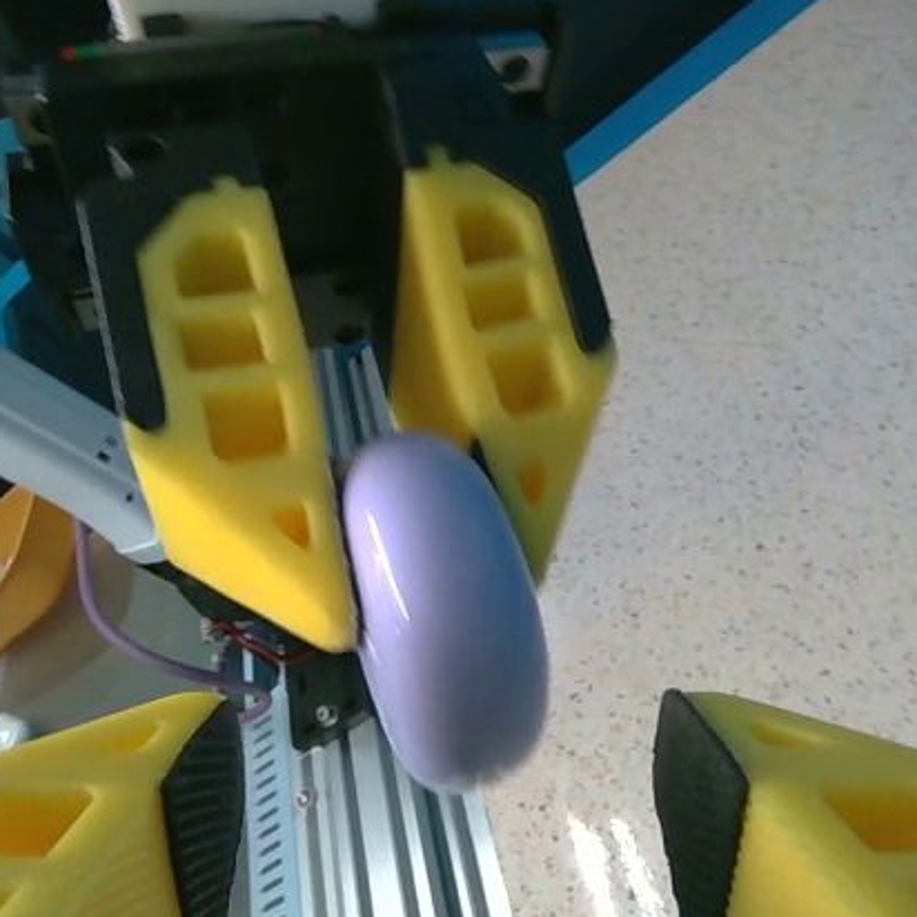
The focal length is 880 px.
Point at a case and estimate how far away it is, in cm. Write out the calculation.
Pixel: (444, 615)
Edges: (409, 435), (479, 784)
Span in pixels = √((479 − 409)² + (784 − 435)²) = 356 px
Actual span ≈ 4.4 cm
Distance from the camera = focal length × actual span ÷ span in pixels = 880 × 4.4 ÷ 356 = 10.9 cm
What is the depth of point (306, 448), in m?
0.115
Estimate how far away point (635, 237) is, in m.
0.641
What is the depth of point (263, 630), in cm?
57.9
